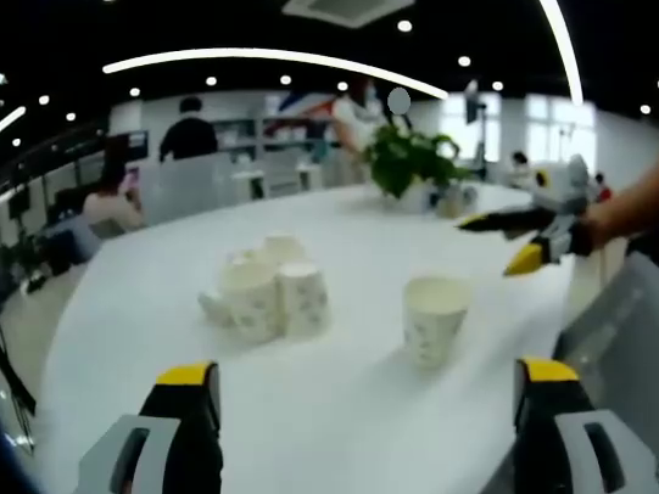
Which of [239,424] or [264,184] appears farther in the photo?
[264,184]

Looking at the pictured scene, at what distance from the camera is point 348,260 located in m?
0.513

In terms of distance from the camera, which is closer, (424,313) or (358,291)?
(424,313)

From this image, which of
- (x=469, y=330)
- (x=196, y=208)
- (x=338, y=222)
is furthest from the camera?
(x=196, y=208)

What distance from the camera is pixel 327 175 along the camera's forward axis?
10.135ft

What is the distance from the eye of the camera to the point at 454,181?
772 millimetres

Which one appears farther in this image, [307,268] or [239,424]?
[307,268]

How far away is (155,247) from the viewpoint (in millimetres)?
668

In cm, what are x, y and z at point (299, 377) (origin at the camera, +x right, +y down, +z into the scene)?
(-3.4, 13.5, 24.5)

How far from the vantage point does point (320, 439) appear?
6.86 inches

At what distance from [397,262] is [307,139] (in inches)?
209.60

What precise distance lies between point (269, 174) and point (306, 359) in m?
2.912

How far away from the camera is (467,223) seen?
1.108 feet

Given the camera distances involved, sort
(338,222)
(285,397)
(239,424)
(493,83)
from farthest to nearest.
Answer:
(493,83) → (338,222) → (285,397) → (239,424)

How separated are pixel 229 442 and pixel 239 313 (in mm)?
146

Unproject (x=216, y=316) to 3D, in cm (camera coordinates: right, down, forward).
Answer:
(-15.6, 9.3, 32.2)

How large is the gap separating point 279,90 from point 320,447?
19.470 ft

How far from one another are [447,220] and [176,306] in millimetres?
766

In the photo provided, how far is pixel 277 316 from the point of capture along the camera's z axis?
0.971 ft

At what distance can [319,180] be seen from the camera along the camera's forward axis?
3.027 m

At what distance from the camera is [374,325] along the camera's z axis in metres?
0.320

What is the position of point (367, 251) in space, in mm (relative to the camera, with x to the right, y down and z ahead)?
(81, 9, 556)

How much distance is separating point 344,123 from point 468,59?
3.160 metres
